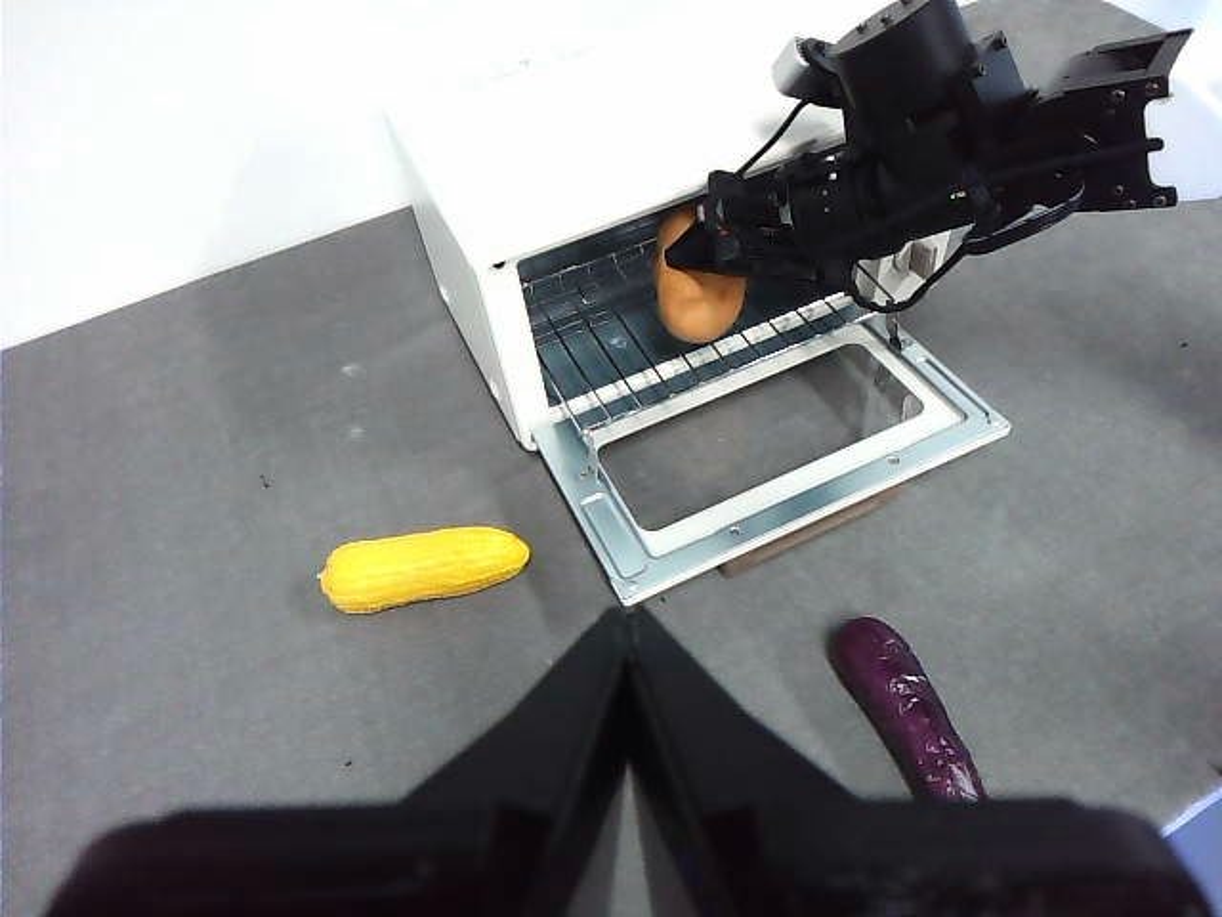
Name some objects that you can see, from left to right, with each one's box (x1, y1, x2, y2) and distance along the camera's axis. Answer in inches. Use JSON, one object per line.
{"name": "yellow corn", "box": [319, 525, 531, 613], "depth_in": 22.1}
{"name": "white toaster oven", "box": [390, 17, 1010, 604], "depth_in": 20.4}
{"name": "purple eggplant", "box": [829, 617, 985, 800], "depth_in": 19.7}

